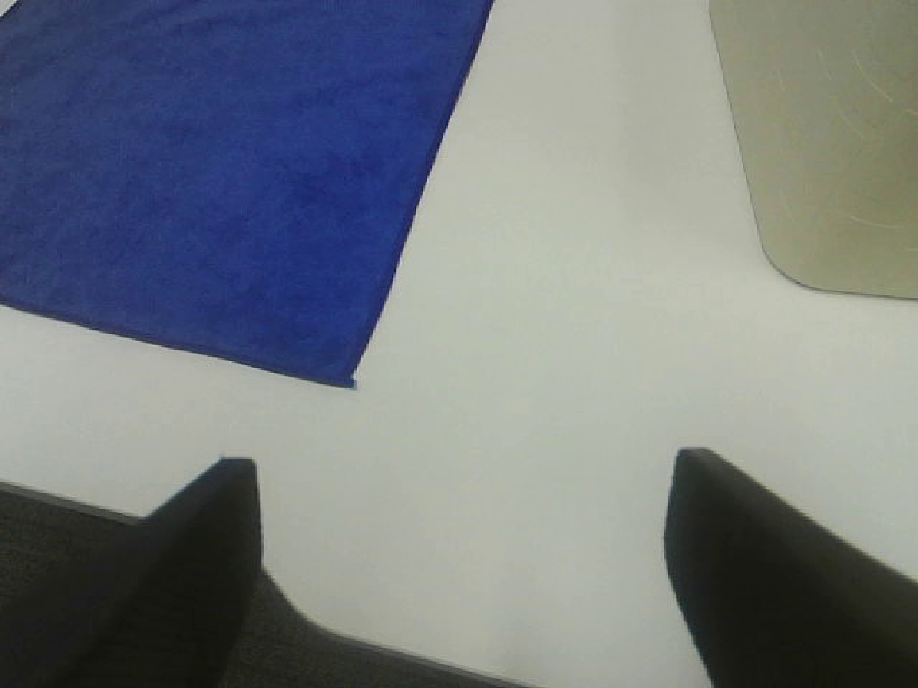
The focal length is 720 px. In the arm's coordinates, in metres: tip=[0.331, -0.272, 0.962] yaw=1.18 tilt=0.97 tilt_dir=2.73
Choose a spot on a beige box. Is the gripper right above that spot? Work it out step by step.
Beige box: pixel (825, 145)
Spot straight below the gripper: below the picture
Gap right in the picture: about 0.188 m
Gap up in the picture: about 0.228 m
Picture right, in the arm's axes = (cos(yaw), sin(yaw)) = (cos(1.18), sin(1.18)) = (0.381, 0.925)
Picture up, in the arm's axes = (-sin(yaw), cos(yaw)) = (-0.925, 0.381)
Move = gap right * picture right + gap up * picture up = 0.188 * (0.381, 0.925) + 0.228 * (-0.925, 0.381) = (-0.139, 0.261) m
New position = tip + move = (0.331, -0.272) + (-0.139, 0.261) = (0.192, -0.011) m
Distance to move = sqrt((-0.139)^2 + 0.261^2) = 0.296 m
Lined up (within 0.02 m)? 0.296 >= 0.02, so no
